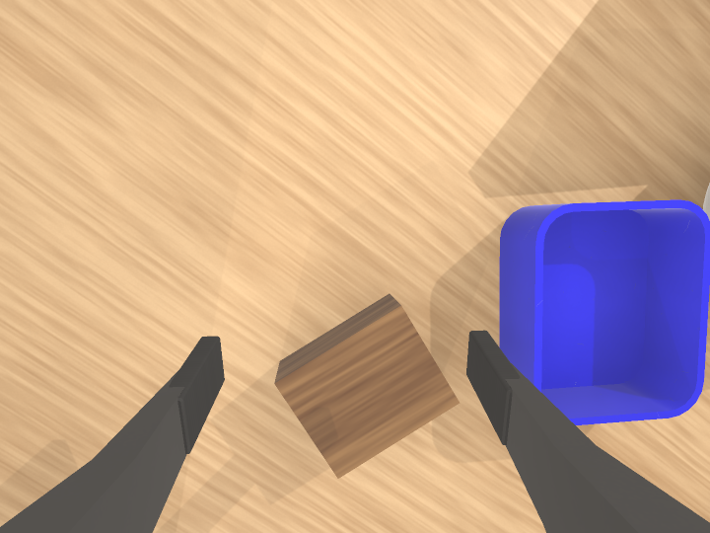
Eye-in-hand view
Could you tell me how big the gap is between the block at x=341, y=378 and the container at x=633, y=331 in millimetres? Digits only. 29
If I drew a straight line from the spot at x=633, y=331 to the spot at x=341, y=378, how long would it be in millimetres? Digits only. 145
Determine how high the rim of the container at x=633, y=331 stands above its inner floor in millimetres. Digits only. 30
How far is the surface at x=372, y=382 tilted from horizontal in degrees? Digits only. 0
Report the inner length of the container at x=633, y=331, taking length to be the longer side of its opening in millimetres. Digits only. 85
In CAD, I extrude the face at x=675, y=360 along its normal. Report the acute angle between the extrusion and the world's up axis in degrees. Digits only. 90
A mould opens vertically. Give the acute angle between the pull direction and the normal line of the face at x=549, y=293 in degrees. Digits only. 0
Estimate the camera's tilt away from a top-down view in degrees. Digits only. 8
